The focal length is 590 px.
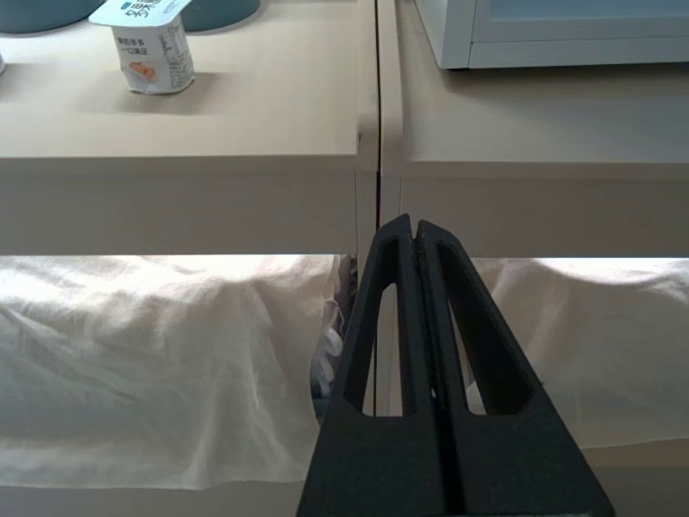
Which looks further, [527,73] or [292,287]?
[292,287]

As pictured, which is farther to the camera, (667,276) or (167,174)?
(667,276)

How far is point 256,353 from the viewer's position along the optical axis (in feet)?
2.363

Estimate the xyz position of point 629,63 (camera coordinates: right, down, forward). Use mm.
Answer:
(228, -155, 463)

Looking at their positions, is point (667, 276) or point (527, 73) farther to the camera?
point (667, 276)

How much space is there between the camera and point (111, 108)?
45.6cm

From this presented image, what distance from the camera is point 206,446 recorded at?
0.761 m

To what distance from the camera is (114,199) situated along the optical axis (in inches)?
17.26

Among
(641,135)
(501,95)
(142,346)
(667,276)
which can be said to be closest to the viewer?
(641,135)

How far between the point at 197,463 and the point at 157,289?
0.234 metres

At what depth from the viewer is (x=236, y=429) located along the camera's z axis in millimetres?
753

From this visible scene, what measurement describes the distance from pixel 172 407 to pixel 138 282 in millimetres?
166

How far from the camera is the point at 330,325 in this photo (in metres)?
0.741

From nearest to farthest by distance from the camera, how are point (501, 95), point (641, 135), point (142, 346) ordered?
point (641, 135), point (501, 95), point (142, 346)

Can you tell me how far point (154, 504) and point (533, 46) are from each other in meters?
0.776

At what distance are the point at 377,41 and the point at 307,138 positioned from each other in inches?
4.74

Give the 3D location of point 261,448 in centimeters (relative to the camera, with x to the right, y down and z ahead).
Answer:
(-10.6, 24.4, 75.8)

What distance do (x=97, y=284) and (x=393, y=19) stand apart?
19.34 inches

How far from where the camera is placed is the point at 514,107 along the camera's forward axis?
1.460 ft

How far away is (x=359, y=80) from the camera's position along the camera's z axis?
0.424m

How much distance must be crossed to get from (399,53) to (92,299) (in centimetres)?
50.0

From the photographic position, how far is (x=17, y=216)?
0.451m

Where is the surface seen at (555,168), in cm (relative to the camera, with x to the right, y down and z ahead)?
(14.6, -6.3, 40.5)
